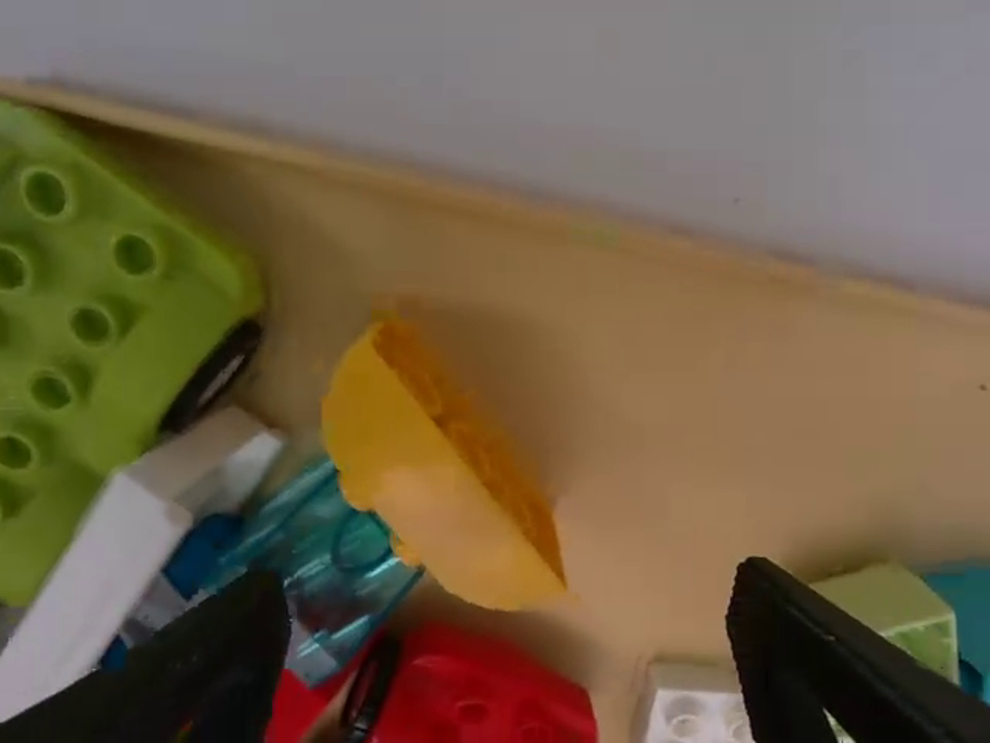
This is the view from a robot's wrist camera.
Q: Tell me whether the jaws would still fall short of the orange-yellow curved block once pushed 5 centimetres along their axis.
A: no
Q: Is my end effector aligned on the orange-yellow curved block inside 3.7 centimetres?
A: yes
